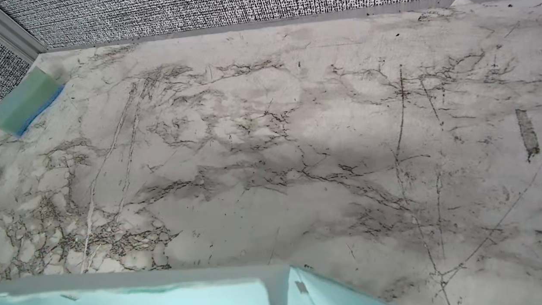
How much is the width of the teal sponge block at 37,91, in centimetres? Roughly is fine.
Around 6 cm across.
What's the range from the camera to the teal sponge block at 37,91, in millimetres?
489 mm, roughly.
